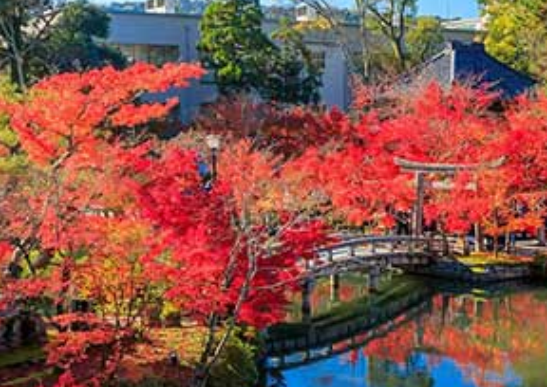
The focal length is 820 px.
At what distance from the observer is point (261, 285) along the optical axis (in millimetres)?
12901

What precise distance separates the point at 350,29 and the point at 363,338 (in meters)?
25.9

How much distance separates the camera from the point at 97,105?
18220 millimetres

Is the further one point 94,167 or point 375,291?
point 375,291

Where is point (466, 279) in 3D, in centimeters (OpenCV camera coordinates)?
(506, 227, 2095)

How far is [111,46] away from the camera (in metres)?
34.0

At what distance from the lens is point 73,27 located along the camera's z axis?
29.3m

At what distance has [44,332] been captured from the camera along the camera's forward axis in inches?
528

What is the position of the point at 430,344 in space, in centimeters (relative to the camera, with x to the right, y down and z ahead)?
(316, 304, 1617)

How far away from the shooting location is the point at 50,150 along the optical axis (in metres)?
16.9

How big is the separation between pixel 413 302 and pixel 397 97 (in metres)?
11.0

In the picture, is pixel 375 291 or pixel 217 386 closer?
pixel 217 386

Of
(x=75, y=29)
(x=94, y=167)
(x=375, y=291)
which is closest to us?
(x=94, y=167)

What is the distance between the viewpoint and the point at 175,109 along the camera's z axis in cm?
3381

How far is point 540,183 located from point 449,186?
2.51m

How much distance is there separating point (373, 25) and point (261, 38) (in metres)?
7.70

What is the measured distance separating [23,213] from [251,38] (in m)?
21.7

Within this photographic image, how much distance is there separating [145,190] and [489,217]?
471 inches

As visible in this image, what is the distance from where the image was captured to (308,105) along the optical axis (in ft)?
107

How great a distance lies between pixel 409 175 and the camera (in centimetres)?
2259

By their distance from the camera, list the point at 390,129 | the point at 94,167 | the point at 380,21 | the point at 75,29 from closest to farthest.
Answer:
1. the point at 94,167
2. the point at 390,129
3. the point at 75,29
4. the point at 380,21

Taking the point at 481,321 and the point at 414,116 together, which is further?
the point at 414,116

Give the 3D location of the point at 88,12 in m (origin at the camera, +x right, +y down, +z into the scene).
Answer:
(-6.56, -6.55, 31.00)
